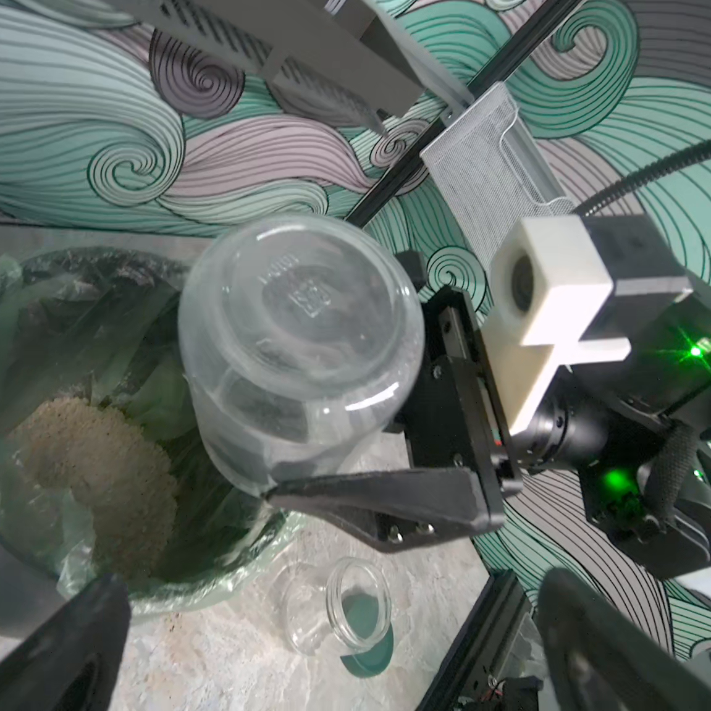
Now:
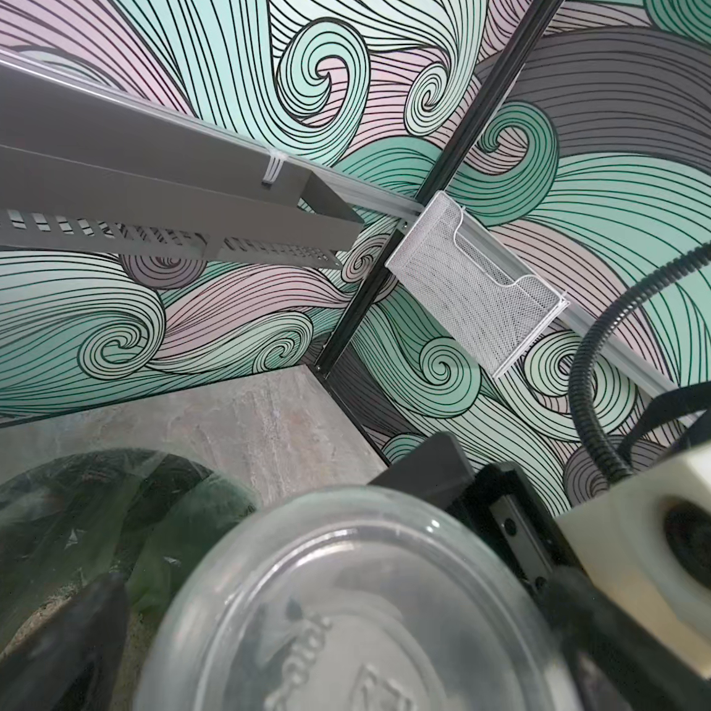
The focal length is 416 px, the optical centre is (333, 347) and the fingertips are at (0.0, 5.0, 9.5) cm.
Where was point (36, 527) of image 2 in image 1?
[71, 309]
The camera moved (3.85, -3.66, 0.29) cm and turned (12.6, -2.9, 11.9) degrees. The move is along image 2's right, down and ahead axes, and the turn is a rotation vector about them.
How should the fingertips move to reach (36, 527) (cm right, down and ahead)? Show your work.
Same point in image 1: (71, 309)
Lens distortion: small, but non-square pixels can throw off triangulation
Estimated depth ≈ 25.1 cm
Right of the camera ≈ -17.9 cm
Down from the camera ≈ 10.1 cm
Offset = (right, down, depth) − fingertips = (-17.9, 10.1, 25.1) − (0.0, 5.0, 9.5) = (-17.9, 5.1, 15.6) cm
Between the fingers? no
